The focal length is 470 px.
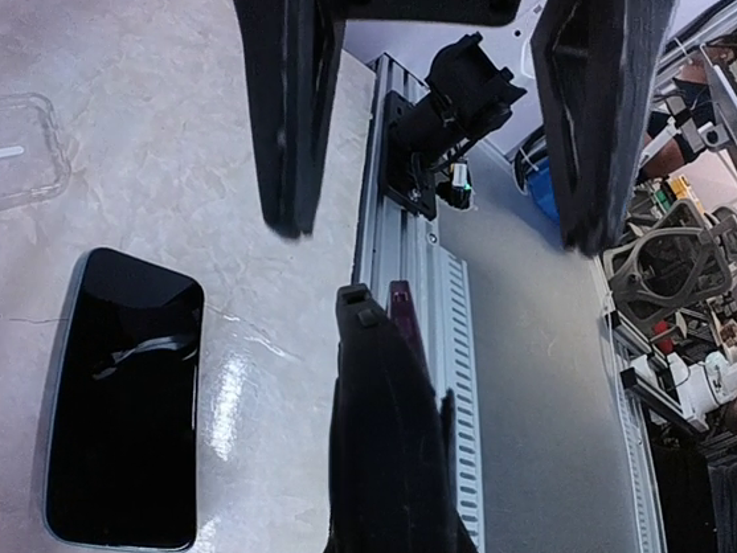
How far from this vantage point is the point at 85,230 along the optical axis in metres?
0.224

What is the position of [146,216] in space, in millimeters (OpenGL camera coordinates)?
(-133, 36, -257)

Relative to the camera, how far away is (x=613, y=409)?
1.897ft

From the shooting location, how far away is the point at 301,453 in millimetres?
250

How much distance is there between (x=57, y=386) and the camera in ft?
0.570

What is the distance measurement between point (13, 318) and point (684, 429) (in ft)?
3.480

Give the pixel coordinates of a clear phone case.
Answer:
(7, 155)

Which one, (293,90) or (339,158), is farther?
(339,158)

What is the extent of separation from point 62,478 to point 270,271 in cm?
18.3

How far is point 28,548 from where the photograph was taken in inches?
5.28

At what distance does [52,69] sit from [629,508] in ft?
2.418

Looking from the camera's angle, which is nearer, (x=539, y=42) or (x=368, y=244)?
(x=539, y=42)

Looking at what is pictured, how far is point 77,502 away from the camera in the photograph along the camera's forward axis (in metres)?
0.154

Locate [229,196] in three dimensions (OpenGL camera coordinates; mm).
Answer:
(-96, 55, -310)

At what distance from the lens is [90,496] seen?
159 mm

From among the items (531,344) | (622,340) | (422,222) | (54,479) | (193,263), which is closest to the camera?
(54,479)

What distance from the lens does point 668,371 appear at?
2.699 ft

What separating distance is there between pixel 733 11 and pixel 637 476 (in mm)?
708
